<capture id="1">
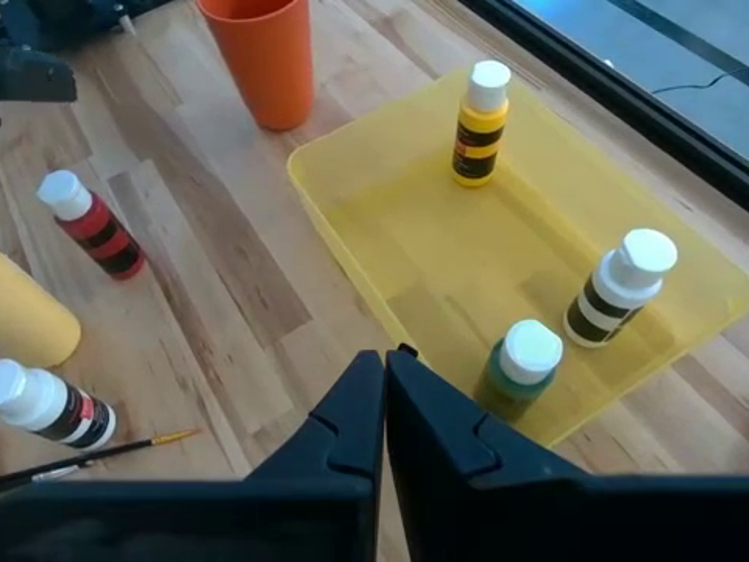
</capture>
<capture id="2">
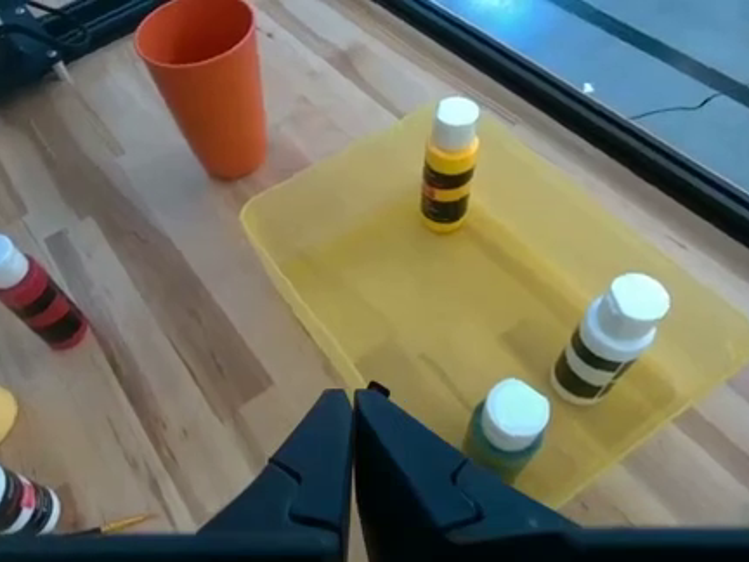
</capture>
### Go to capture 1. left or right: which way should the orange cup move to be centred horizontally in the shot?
Right.

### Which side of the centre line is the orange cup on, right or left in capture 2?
Left.

